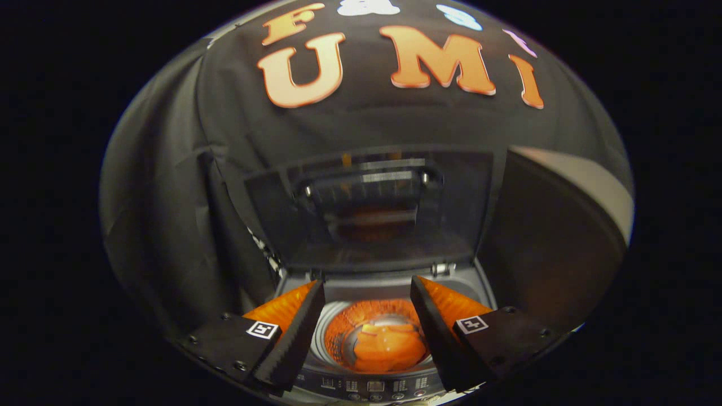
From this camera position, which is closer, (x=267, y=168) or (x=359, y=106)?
(x=359, y=106)

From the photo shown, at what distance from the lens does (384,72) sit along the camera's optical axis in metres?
0.400

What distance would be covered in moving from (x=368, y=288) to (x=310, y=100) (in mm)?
621

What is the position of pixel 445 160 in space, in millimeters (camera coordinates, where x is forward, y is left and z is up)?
(240, -115, 83)

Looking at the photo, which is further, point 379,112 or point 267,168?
point 267,168

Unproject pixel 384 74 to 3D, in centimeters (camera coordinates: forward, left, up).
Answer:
(40.4, -5.5, 46.8)

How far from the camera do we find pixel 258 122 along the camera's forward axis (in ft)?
1.737

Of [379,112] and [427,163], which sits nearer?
[427,163]

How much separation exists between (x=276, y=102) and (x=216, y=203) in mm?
505

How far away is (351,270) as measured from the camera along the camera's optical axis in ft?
1.079

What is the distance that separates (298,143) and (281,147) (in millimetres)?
77

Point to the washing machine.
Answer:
(372, 389)

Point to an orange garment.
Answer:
(388, 345)

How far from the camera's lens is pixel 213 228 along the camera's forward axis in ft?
1.813

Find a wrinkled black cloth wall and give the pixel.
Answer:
[169,186]

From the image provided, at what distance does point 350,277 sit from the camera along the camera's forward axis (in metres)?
0.325

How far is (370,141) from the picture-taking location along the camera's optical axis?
55.5 centimetres

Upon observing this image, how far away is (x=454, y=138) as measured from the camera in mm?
513

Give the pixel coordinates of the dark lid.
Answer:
[366,208]

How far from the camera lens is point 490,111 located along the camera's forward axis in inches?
16.84

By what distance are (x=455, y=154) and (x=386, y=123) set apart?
35.8 cm
